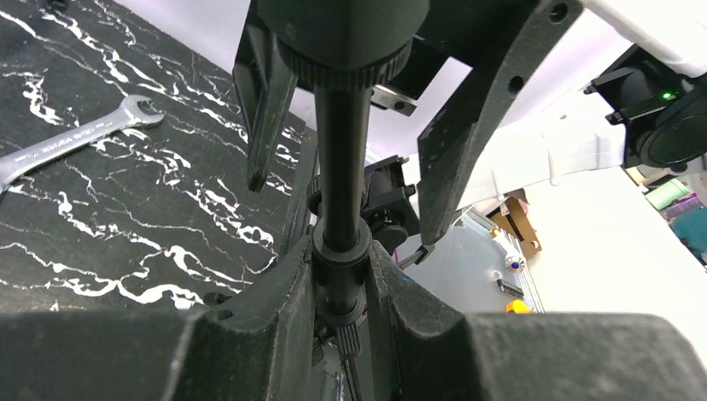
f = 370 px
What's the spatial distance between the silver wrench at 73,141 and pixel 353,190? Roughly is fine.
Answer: 357 millimetres
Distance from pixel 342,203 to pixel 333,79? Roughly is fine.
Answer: 42 millimetres
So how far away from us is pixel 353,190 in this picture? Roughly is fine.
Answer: 100 millimetres
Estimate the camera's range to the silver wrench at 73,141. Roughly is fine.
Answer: 337 millimetres
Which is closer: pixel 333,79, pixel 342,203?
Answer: pixel 333,79
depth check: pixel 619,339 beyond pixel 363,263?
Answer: nope
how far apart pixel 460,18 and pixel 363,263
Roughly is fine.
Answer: 123 millimetres
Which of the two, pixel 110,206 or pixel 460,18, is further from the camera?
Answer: pixel 110,206
